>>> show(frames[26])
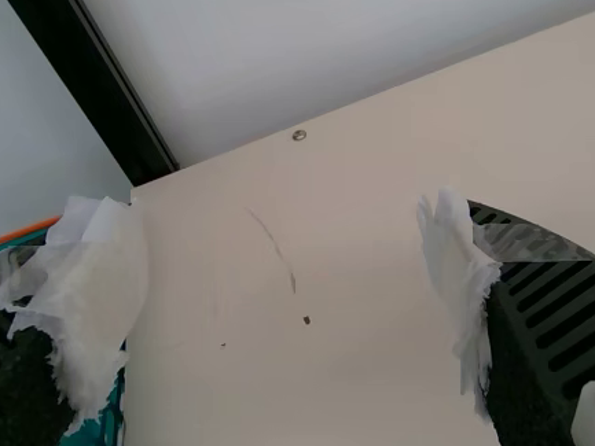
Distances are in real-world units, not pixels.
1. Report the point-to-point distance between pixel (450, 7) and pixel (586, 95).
16.4 centimeters
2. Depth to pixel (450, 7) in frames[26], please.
50.3 centimeters
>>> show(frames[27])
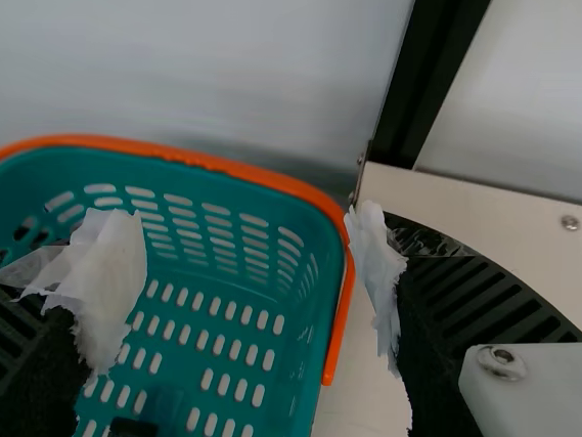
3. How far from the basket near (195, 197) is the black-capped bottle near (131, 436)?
21.6 centimeters
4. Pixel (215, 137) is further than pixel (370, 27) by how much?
16.1 centimeters
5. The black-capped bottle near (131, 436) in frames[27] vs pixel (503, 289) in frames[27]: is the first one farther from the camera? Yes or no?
Yes
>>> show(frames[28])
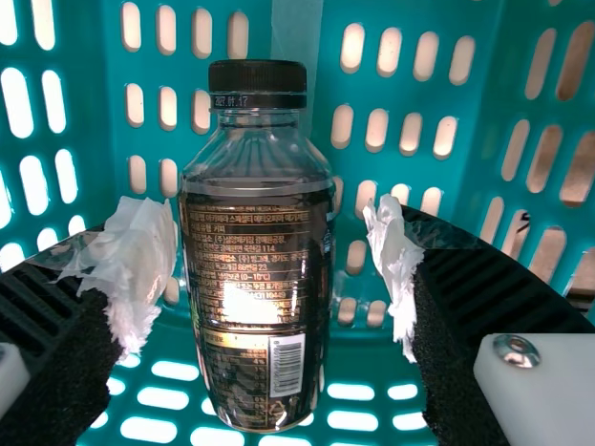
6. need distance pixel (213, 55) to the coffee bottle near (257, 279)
11.5 centimeters
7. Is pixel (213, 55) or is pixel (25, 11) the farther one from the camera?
Pixel (213, 55)
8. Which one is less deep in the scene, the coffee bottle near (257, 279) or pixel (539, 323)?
Pixel (539, 323)
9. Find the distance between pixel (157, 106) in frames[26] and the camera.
51.2 centimeters
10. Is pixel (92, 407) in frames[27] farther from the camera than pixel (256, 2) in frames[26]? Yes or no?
No
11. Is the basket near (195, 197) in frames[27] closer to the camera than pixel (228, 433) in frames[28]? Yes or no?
No
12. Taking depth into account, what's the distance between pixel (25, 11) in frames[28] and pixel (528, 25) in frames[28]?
20.5 centimeters
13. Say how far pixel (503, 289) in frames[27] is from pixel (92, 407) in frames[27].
41.2 centimeters
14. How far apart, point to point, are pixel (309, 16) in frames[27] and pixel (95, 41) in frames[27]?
21.1 centimeters
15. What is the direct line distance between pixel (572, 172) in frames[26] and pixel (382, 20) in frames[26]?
23.7 centimeters
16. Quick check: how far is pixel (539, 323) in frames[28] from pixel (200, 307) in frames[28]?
11.7 centimeters
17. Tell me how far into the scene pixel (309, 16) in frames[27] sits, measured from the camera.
28.9 centimeters
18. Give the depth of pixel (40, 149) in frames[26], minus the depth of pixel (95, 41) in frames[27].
15.7 centimeters
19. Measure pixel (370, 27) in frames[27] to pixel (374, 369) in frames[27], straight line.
23.6 centimeters
